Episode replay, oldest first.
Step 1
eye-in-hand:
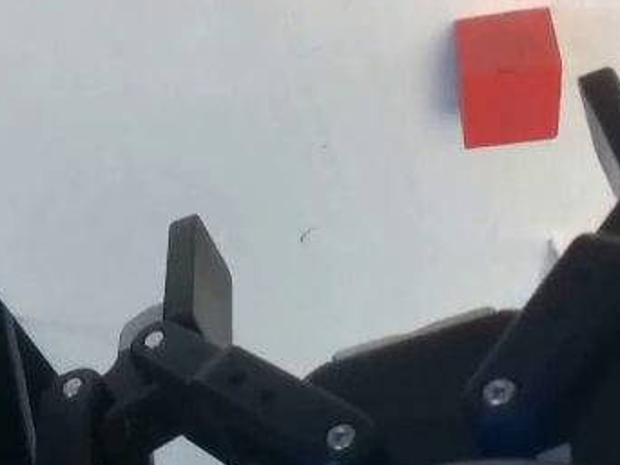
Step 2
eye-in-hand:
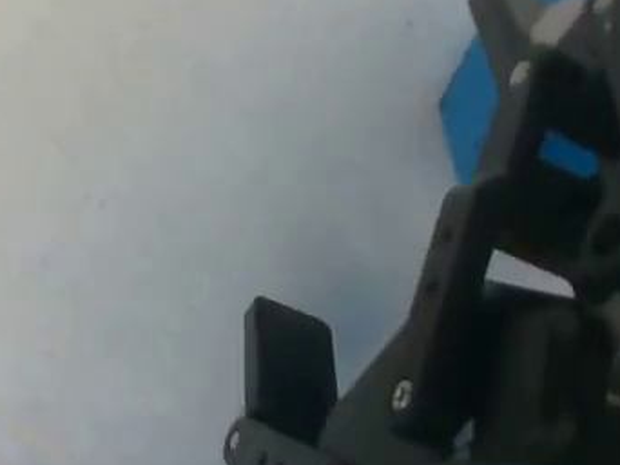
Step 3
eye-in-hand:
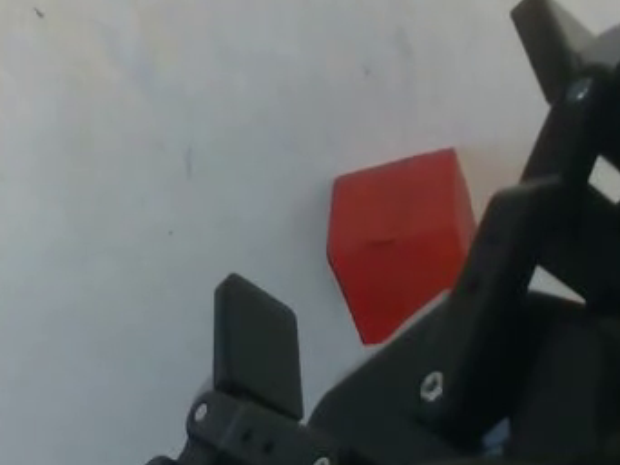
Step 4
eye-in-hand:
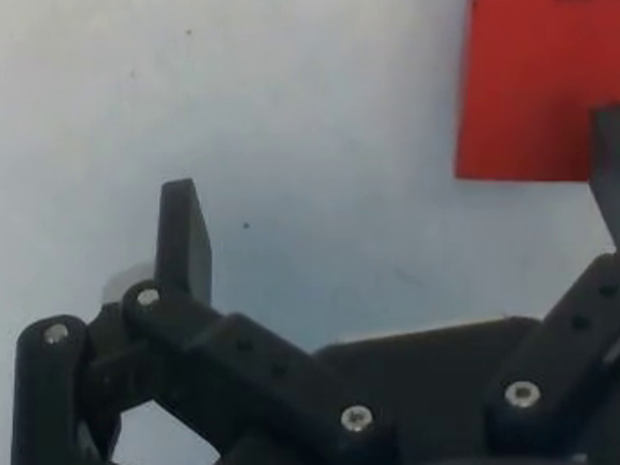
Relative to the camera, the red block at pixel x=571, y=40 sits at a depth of 10.0 in.
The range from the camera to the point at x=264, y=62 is 12.6 in.
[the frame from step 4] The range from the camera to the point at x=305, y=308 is 14.7 in.
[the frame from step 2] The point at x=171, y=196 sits 12.6 in from the camera.
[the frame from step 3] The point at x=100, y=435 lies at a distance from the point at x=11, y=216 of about 5.5 in.
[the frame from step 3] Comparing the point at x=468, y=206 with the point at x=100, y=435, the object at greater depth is the point at x=100, y=435.
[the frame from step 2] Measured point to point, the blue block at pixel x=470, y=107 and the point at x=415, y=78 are 0.8 in apart.
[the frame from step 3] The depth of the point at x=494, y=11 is 15.8 in.
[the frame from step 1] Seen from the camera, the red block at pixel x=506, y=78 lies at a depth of 22.7 in.
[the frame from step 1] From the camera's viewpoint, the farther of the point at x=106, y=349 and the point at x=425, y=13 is the point at x=106, y=349.
